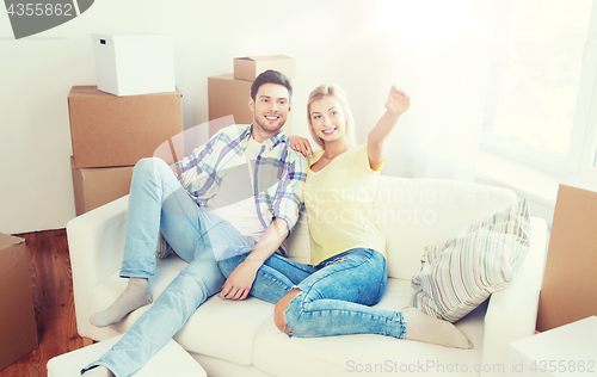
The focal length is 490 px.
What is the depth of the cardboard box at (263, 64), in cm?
228.5
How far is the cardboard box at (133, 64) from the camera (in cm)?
215.6
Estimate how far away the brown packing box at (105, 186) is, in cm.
222.5
